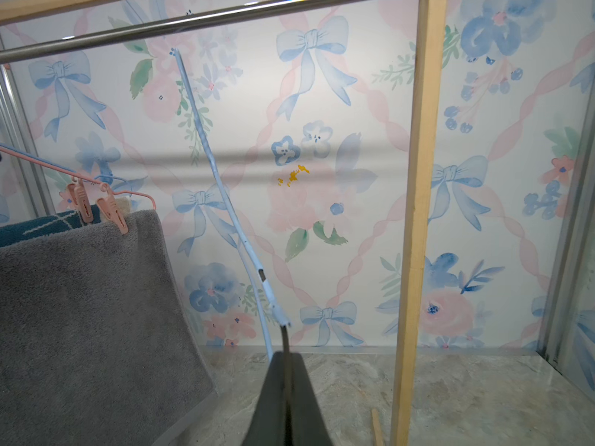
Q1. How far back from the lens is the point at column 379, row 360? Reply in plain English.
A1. Roughly 0.596 m.

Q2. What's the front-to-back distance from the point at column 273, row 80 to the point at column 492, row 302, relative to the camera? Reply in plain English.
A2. About 0.086 m.

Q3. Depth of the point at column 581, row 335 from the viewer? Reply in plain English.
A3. Approximately 0.552 m.

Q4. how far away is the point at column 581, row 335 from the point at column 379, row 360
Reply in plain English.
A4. They're about 0.425 m apart.

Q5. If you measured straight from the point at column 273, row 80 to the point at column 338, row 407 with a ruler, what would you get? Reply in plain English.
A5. roughly 0.634 m

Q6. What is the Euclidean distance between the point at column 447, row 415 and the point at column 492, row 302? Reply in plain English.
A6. Around 0.281 m, point to point.

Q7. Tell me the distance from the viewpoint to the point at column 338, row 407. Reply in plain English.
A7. That's 0.494 m.

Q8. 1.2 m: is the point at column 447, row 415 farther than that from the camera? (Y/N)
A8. N

